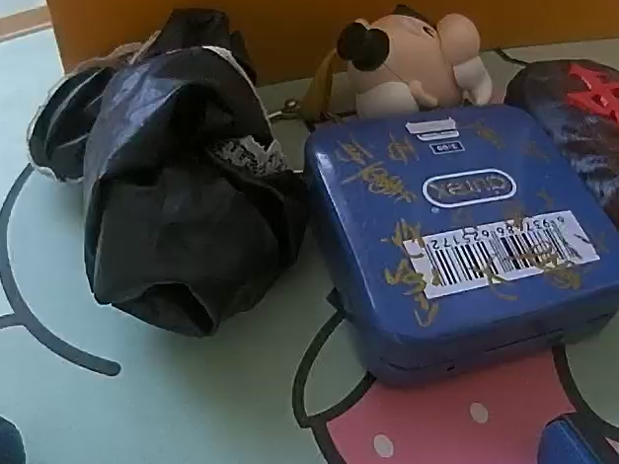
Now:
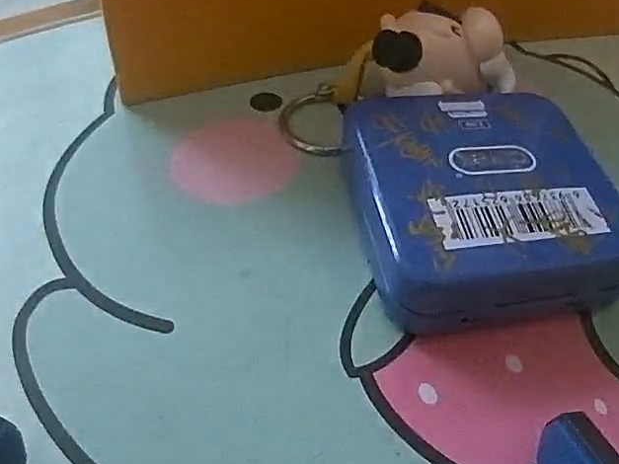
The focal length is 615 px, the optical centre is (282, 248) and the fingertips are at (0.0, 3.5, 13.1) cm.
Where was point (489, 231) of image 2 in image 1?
[473, 273]
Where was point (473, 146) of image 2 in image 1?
[448, 174]
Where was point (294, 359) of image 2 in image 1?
[241, 408]
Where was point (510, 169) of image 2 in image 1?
[490, 197]
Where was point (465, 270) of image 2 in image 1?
[450, 321]
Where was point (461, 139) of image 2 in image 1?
[435, 167]
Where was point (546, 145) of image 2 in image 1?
[527, 166]
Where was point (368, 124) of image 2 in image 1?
[334, 155]
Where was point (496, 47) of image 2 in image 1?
[471, 52]
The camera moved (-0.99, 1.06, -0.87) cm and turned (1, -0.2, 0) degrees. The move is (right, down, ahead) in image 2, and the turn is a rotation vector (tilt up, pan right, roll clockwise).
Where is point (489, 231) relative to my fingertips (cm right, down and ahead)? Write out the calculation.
Same point in image 1: (473, 273)
Lens distortion: small
Without the rotation = (473, 273) rotated by (-1, 0.2, 0) degrees = (476, 284)
Shift in y = 284 - 231 = 53 px
Pixels from centre = 284 - 248 = 36 px
Depth = (focal length * move down - pixels from centre * move ahead) / shift = (615 * 1.06 - 36 * (-0.87)) / 53 = (651.9 - (-31.32)) / 53 = 683.22 / 53 = 12.9 cm
Right of the camera: about 4.5 cm
Down from the camera: about -0.4 cm
Offset = (right, down, depth) - fingertips = (4.5, -0.4, 12.9) - (0.0, 3.5, 13.1) = (4.5, -3.9, -0.2) cm
Is that point where the fingertips would close? no
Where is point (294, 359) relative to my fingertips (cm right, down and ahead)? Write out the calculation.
Same point in image 1: (241, 408)
Lens distortion: small
Without the rotation = (241, 408) rotated by (-1, 0.2, 0) degrees = (243, 419)
Shift in y = 419 - 359 = 60 px
Pixels from centre = 419 - 248 = 171 px
Depth = (focal length * move down - pixels from centre * move ahead) / shift = (615 * 1.06 - 171 * (-0.87)) / 60 = (651.9 - (-148.77)) / 60 = 800.67 / 60 = 13.3 cm
Right of the camera = (x - centre x) * depth / focal length = (294 - 282) * 13.3 / 615 = 0.3 cm
Down from the camera = (y - centre y) * depth / focal length = (359 - 248) * 13.3 / 615 = 2.4 cm
Offset = (right, down, depth) - fingertips = (0.3, 2.4, 13.3) - (0.0, 3.5, 13.1) = (0.3, -1.1, 0.2) cm
Is that point where the fingertips would close? maybe
